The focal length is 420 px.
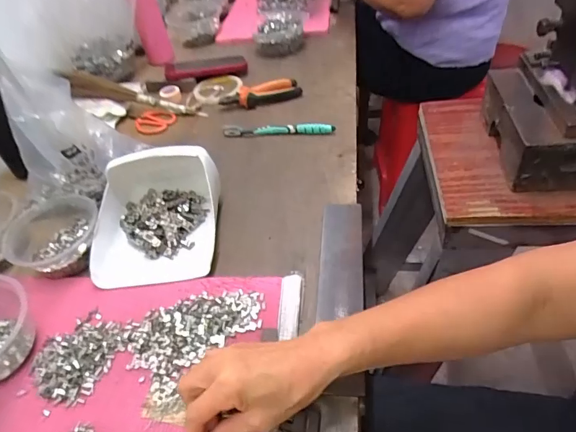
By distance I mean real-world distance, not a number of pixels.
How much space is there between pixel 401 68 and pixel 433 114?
46.1 centimetres

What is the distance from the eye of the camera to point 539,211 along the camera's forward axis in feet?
1.802

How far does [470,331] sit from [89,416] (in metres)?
0.352

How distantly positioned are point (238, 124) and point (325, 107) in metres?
0.166

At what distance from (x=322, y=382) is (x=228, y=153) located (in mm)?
414

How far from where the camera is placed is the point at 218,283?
47.7 centimetres

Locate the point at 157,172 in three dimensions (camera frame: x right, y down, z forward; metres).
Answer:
(-0.180, -0.059, 0.576)

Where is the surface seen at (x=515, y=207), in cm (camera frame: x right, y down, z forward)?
(30.4, -1.2, 55.8)

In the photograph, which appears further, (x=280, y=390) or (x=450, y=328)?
(x=450, y=328)

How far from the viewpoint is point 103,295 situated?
0.486 m

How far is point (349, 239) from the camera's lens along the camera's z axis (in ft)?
1.661

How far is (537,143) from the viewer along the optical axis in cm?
52.4

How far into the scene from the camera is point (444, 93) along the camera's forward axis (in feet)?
3.961

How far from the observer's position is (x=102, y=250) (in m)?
0.513

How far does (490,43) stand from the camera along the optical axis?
1.071 metres

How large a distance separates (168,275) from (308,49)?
620 mm

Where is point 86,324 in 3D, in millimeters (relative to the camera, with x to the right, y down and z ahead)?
(-221, 119, 459)

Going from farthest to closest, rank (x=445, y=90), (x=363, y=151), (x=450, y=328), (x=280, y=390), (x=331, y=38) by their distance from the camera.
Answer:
(x=363, y=151) > (x=445, y=90) > (x=331, y=38) > (x=450, y=328) > (x=280, y=390)

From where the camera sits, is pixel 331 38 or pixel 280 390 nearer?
pixel 280 390

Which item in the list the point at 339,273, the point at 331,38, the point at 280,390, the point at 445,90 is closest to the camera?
the point at 280,390

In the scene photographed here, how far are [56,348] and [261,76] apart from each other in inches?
25.08

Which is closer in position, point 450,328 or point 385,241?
point 450,328

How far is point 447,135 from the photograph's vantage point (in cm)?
69.0
